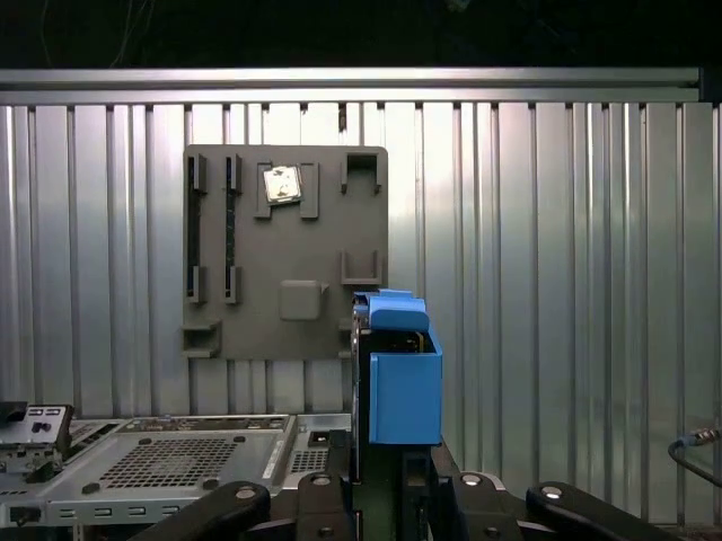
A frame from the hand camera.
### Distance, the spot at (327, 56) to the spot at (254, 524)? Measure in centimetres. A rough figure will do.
119 cm

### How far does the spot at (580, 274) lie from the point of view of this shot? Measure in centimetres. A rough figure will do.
47 cm

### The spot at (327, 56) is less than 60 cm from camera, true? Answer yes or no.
no

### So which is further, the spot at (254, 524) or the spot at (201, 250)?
the spot at (201, 250)

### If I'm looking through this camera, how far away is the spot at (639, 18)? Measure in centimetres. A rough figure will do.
115 cm

